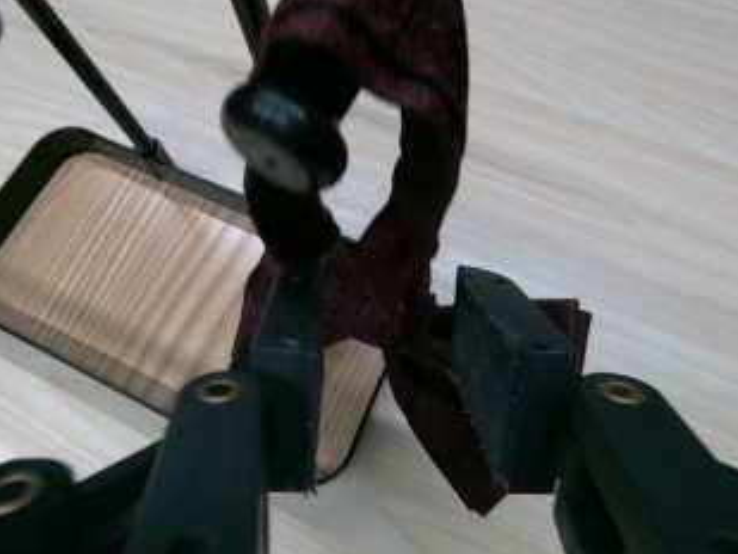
Checking pixel (137, 91) against pixel (5, 361), the farther from the camera turns out to be pixel (137, 91).
Pixel (8, 72) lies at roughly 30 cm from the camera.
Going straight from pixel (137, 91) to pixel (689, 321) covers 30 cm.
The range from the camera to pixel (113, 182) is 26 cm.
From the lens, pixel (689, 321) is about 23 cm away.
The distance between the lens and pixel (204, 46) is 30 cm.
Judging by eye, pixel (655, 416) is 7 cm from the camera.
Pixel (8, 72) and pixel (5, 361) are 18 cm apart.
